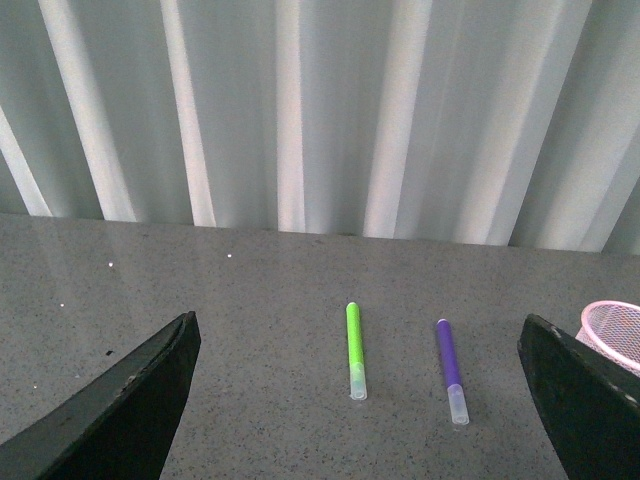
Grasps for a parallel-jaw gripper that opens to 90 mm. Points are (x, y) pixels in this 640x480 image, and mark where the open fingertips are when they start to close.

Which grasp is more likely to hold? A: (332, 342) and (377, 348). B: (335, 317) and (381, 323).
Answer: A

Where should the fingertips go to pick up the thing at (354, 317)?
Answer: [[338, 345], [370, 346]]

